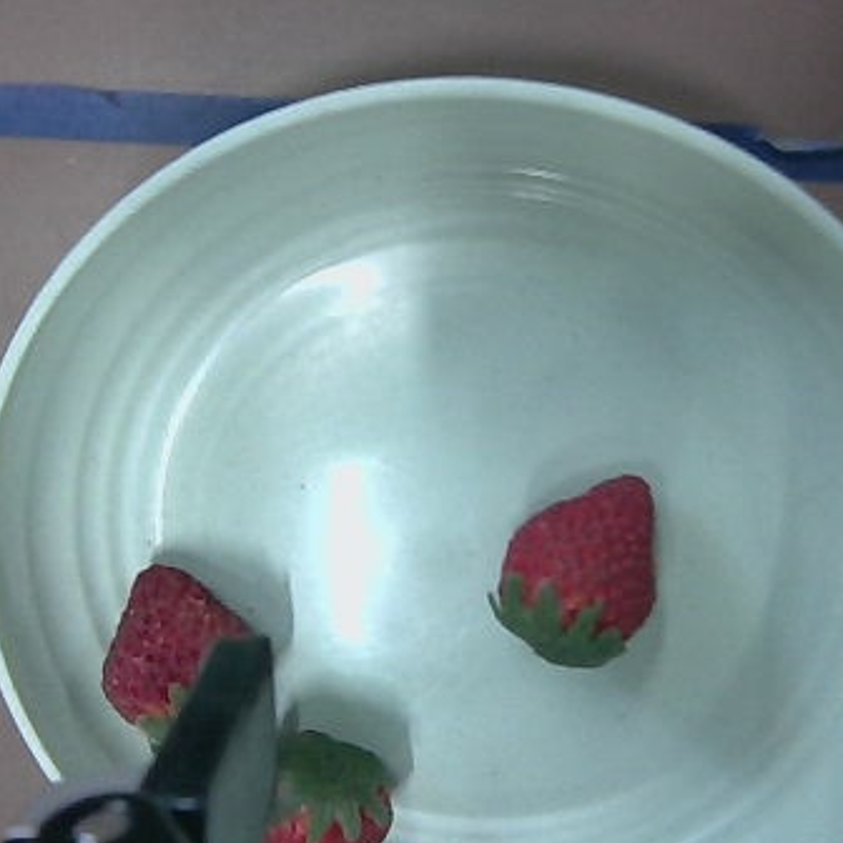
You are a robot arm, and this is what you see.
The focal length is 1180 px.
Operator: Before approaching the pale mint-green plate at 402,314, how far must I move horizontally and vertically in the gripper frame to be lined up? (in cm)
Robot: 2.8 left, 4.2 up
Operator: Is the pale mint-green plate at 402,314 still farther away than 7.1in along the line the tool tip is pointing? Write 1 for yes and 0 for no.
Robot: 0
